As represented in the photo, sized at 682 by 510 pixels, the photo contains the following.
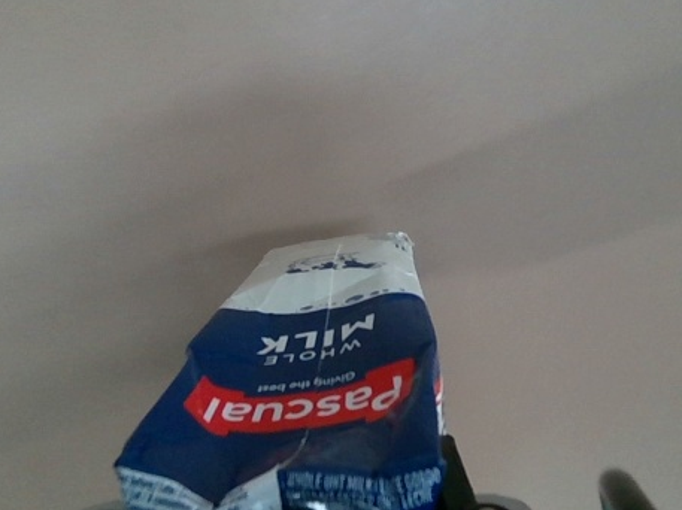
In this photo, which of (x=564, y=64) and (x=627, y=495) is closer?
(x=627, y=495)

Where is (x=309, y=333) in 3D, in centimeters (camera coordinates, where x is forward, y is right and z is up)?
(18.9, -1.0, -2.5)

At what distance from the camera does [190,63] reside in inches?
13.63

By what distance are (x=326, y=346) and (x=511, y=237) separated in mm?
237

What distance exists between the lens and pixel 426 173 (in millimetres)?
367

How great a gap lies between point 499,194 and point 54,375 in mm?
339

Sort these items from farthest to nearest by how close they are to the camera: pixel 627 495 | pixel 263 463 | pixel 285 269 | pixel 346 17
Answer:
pixel 346 17 > pixel 285 269 > pixel 263 463 > pixel 627 495

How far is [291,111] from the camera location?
35.5cm

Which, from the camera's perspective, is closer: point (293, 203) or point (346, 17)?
point (346, 17)

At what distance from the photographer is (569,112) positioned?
352mm

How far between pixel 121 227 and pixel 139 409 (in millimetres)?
142

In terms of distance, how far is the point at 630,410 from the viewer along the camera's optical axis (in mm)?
426

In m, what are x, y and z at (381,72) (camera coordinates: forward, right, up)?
(0.346, 0.024, 0.110)

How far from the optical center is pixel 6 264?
0.393m

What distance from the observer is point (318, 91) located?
35.1cm

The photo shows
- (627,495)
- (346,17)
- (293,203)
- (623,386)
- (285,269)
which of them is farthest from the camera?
(623,386)

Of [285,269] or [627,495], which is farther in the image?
[285,269]

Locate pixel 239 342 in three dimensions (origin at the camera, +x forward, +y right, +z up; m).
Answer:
(0.186, -0.032, -0.028)

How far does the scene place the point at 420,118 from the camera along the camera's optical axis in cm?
35.5

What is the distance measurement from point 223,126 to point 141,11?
8.0 cm

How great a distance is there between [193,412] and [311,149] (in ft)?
0.797

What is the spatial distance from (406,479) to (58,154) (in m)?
0.334

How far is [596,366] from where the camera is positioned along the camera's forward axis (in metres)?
0.413
